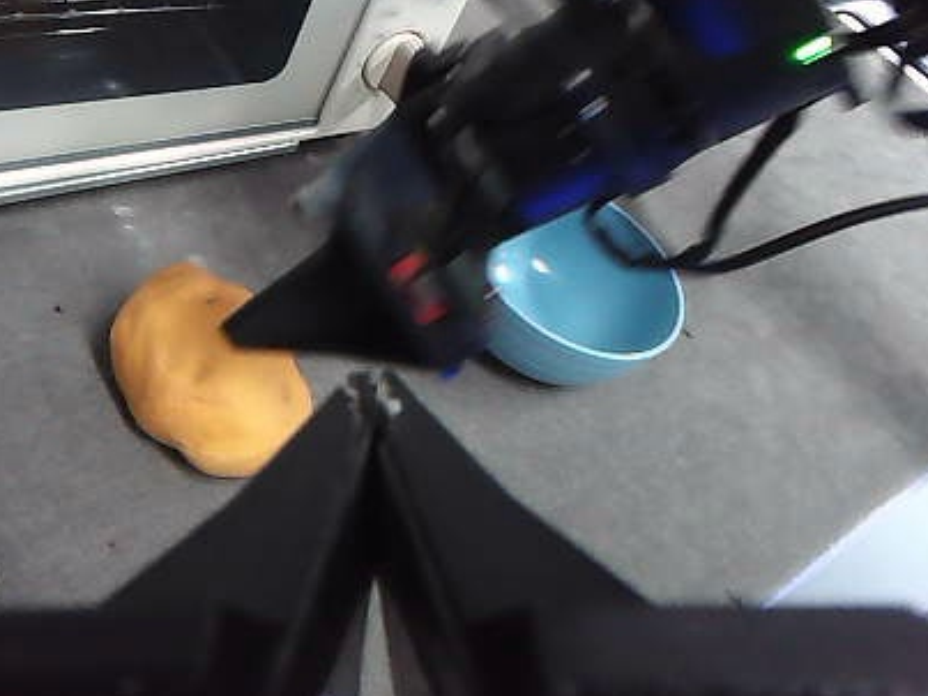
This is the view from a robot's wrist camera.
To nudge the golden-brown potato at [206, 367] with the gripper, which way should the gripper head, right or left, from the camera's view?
Left.

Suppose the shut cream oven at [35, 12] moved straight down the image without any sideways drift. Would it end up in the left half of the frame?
Yes.

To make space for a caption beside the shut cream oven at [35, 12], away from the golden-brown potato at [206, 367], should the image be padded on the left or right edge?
Left.

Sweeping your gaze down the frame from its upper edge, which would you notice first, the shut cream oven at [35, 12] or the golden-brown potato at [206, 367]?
The shut cream oven.

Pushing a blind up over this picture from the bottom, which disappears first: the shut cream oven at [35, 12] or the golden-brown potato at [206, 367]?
The golden-brown potato.

